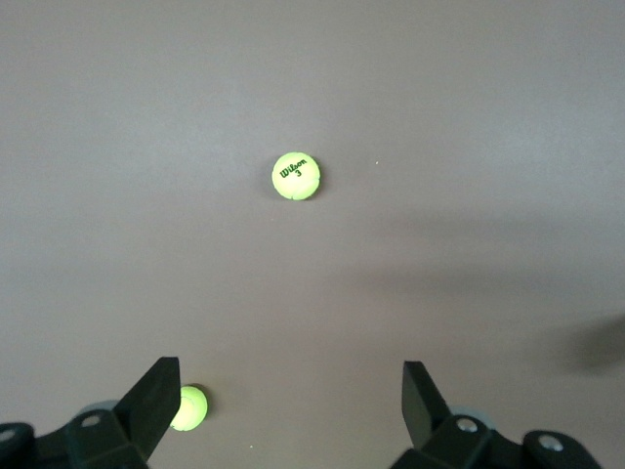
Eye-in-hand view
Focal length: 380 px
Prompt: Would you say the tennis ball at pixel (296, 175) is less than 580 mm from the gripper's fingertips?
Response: yes

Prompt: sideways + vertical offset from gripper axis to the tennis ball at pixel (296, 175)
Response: left by 17 mm and up by 117 mm

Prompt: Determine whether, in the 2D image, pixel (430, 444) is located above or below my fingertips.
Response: below

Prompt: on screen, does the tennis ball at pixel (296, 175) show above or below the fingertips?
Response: above

